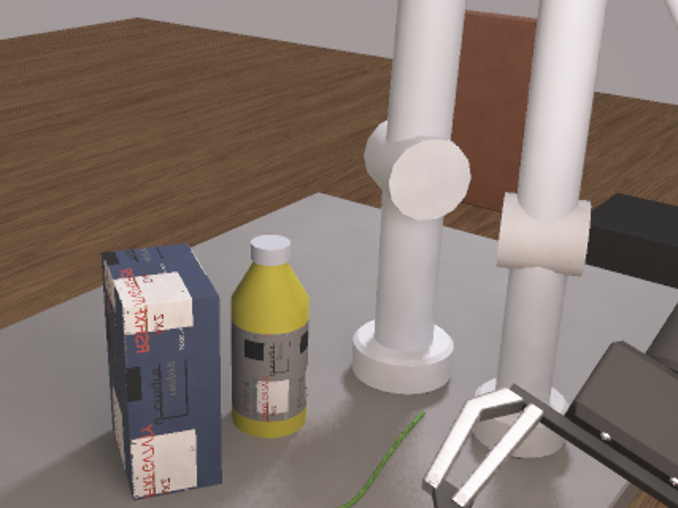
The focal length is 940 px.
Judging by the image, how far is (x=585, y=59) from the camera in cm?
62.1

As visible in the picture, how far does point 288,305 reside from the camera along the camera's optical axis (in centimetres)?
70.7

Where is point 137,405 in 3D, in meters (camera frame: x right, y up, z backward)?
(-0.137, -0.103, -0.637)

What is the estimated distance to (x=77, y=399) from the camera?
0.784m

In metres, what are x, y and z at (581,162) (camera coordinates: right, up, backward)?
(0.167, 0.063, -0.659)

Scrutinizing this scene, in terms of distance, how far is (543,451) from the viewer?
28.75 inches

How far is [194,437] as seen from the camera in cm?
66.3

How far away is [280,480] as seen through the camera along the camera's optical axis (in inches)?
27.40

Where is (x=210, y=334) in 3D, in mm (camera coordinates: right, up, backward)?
(-87, -54, -636)

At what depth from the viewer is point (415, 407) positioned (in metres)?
0.796

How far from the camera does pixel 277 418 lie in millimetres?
739

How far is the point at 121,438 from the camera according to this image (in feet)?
2.276
